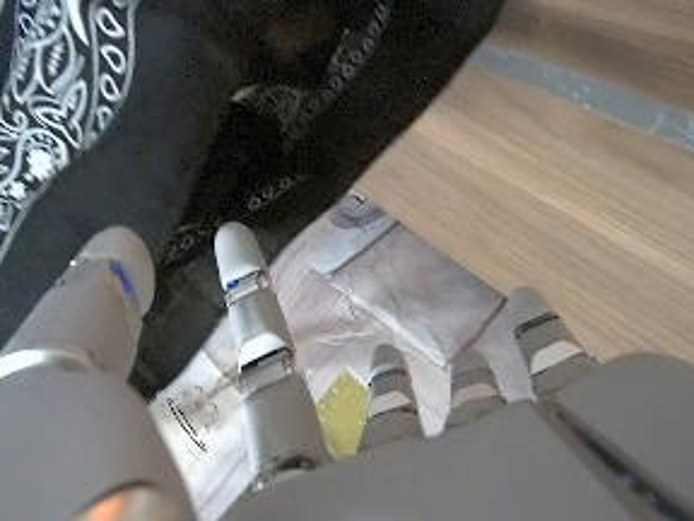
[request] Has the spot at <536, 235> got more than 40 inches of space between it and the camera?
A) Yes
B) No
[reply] B)
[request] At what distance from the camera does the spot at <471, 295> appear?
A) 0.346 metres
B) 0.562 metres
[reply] B)
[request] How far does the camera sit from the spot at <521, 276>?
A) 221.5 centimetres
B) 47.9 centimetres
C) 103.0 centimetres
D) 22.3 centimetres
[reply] B)
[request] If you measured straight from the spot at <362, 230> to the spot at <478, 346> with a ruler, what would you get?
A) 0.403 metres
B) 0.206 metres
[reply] B)
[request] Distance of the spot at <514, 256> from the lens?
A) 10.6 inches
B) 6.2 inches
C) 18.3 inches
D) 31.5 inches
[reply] C)
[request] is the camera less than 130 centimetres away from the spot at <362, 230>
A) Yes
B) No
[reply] A)
